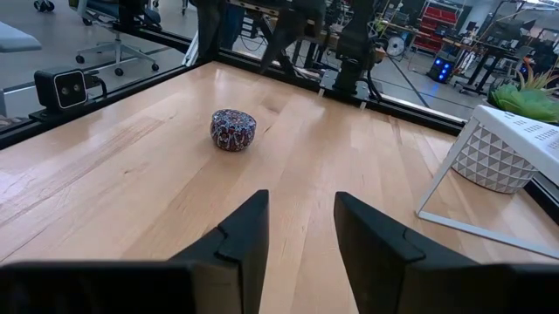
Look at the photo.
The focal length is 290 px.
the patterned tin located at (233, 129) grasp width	58 millimeters
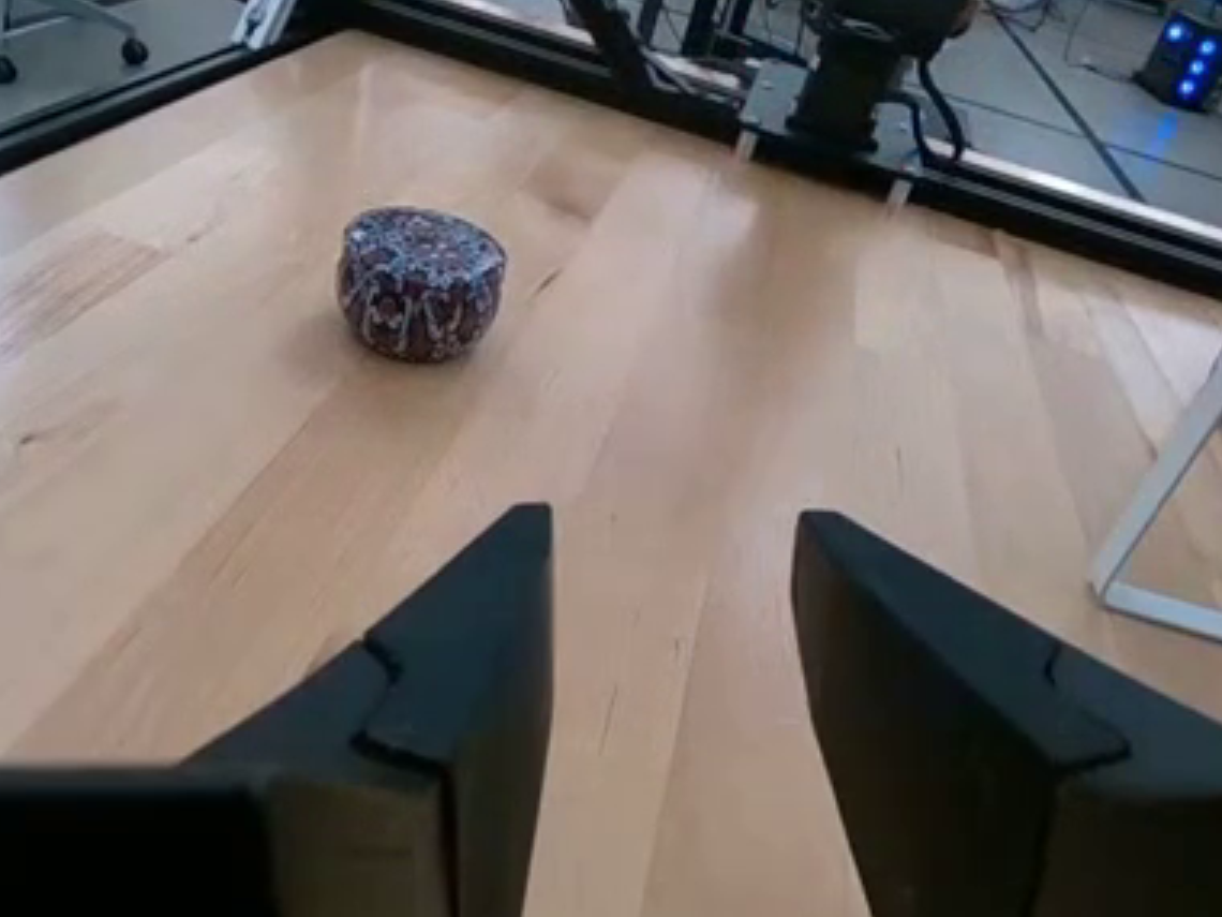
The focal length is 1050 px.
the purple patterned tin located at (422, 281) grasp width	58 millimeters
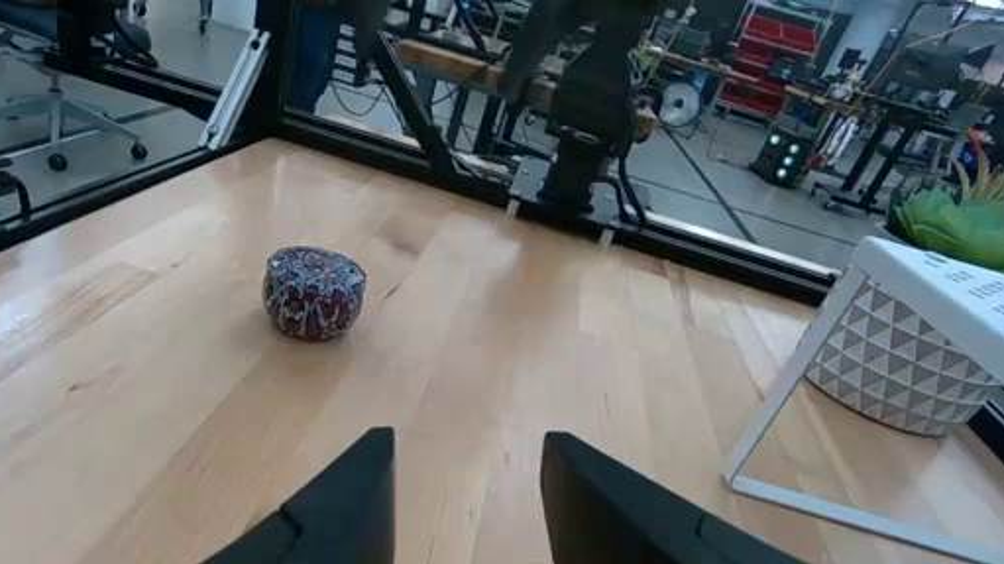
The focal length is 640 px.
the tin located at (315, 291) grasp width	60 millimeters
